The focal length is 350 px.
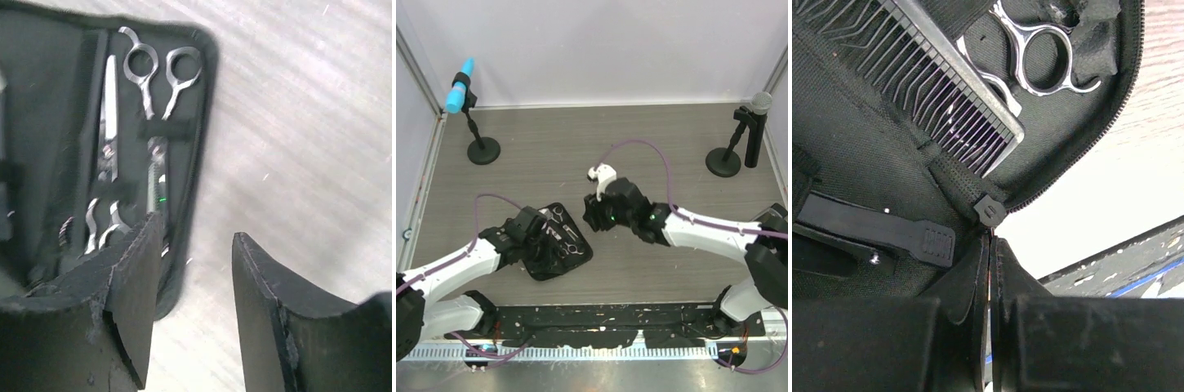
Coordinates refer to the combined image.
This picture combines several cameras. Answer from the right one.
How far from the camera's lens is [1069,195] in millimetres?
201

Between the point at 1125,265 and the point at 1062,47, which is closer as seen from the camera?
the point at 1062,47

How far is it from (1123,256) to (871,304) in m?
0.276

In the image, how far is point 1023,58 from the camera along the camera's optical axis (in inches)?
4.79

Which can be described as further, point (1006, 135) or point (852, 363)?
point (1006, 135)

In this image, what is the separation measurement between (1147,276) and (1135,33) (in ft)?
0.839

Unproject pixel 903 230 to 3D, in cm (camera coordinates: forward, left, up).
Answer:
(12.9, 3.1, -1.3)

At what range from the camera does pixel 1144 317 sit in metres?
0.033

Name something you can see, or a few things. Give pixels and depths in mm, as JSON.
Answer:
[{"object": "slim black clip", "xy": [892, 233], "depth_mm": 127}, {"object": "black comb", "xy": [917, 81], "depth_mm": 113}]

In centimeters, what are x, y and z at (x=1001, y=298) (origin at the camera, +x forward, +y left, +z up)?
(7.7, -0.3, -2.3)

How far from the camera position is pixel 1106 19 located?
0.127 m

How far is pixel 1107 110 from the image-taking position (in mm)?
153

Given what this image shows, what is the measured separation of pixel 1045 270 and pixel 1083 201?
0.185 feet

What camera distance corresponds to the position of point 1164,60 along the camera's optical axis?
17.7cm

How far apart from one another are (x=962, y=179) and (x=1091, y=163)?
90mm

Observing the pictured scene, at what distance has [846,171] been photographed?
0.400ft

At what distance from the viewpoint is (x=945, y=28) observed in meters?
0.108

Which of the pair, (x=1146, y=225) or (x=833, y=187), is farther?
(x=1146, y=225)
